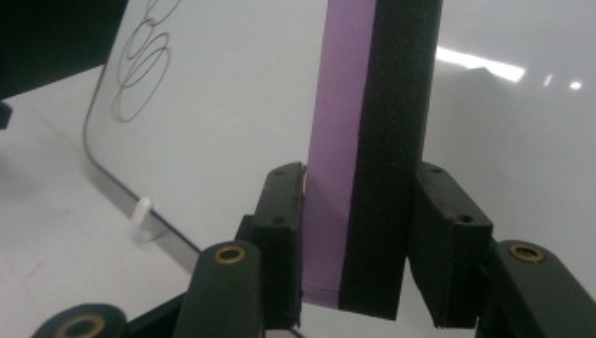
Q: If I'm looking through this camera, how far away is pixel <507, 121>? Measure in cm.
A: 15.7 centimetres
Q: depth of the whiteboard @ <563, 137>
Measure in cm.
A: 14.5 centimetres
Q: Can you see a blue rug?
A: Nope
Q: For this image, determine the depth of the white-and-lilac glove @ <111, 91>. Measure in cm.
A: No white-and-lilac glove in view
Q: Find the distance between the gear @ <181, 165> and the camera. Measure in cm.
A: Can't see any gear
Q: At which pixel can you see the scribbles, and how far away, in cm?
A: <151, 48>, 30.1 centimetres
